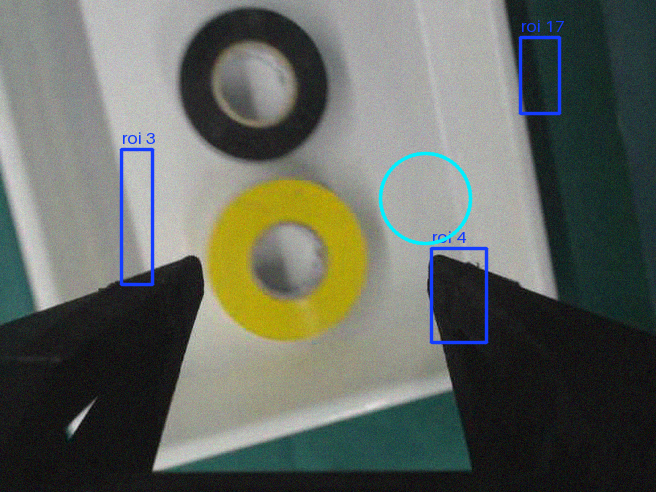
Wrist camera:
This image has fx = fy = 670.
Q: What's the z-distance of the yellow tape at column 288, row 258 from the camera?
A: 31.8 centimeters
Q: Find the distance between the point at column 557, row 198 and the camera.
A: 35.2 centimeters
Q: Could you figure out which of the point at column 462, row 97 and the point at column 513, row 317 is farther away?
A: The point at column 462, row 97
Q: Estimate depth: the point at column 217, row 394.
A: 31.1 centimeters
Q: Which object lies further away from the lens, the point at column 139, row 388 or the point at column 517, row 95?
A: The point at column 517, row 95
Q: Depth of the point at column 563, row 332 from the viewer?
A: 10.0 centimeters
